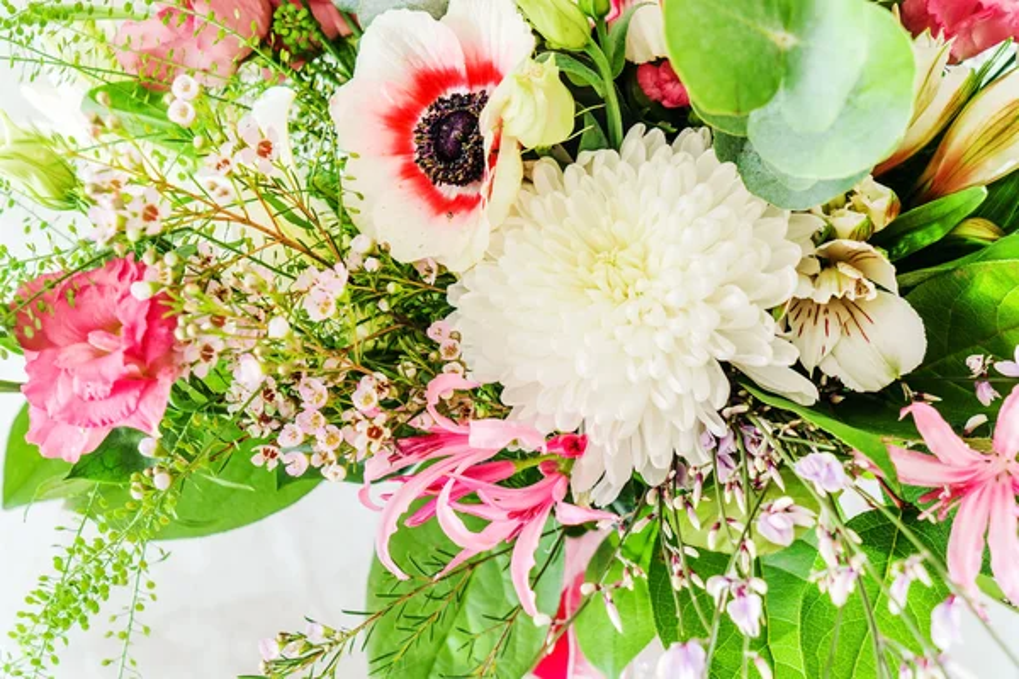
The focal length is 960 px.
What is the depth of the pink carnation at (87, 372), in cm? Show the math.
Endpoints: (78, 272), (78, 461)
True size ≈ 7.5 cm
Size in pixels = 461 − 272 = 189 px
Distance from the camera = focal length × true size ÷ size in pixels = 960 × 7.5 ÷ 189 = 38.1 cm
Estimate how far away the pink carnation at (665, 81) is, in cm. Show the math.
Endpoints: (648, 62), (675, 108)
True size ≈ 2.2 cm
Size in pixels = √((675 − 648)² + (108 − 62)²) = 53 px
Distance from the camera = focal length × true size ÷ size in pixels = 960 × 2.2 ÷ 53 = 39.8 cm
